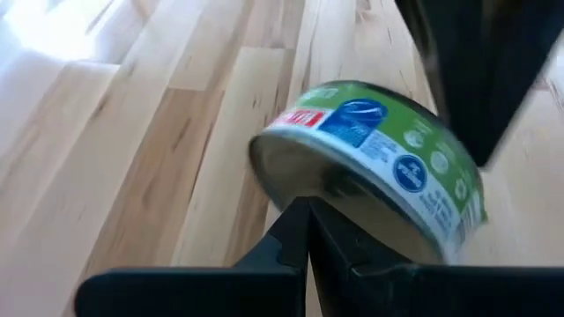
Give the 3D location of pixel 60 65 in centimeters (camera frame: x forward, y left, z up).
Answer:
(22.0, 17.4, 7.4)

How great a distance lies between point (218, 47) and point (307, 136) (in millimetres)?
175

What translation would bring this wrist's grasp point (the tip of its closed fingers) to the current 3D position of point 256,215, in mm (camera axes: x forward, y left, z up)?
(46, 25, -10)

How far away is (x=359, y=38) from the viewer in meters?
0.22

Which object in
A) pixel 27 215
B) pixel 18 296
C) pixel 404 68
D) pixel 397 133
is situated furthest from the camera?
pixel 404 68

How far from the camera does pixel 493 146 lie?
0.09 metres

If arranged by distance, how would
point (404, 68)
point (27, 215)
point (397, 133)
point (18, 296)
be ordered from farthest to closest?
point (404, 68) → point (27, 215) → point (18, 296) → point (397, 133)

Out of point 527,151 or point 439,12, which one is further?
point 527,151

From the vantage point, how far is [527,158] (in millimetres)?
168

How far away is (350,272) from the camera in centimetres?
5.8

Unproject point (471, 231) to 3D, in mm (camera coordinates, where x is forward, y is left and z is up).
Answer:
(85, -57, -21)

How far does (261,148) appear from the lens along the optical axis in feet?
0.34

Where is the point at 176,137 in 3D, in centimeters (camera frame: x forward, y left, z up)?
(18.3, 6.8, 1.5)

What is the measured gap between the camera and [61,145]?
0.599 feet

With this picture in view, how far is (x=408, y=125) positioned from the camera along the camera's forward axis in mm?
80

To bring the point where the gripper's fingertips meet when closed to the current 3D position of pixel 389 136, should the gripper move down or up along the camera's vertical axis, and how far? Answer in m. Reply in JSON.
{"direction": "up", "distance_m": 0.026}

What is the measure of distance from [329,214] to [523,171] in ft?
0.48

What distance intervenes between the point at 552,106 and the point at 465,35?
0.16 m

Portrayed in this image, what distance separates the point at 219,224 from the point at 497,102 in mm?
131

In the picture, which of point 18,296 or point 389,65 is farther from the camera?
point 389,65

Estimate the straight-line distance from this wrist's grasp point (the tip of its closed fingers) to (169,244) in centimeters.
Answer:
8.4

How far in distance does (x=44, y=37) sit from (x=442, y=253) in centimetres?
31.9

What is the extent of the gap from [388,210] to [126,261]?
0.440 ft

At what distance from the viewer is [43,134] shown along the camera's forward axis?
0.19 meters

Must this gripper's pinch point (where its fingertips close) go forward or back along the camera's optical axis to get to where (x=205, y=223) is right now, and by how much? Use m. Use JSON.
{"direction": "forward", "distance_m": 0.045}

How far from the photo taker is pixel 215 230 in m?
0.15

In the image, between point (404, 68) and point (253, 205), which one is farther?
point (404, 68)
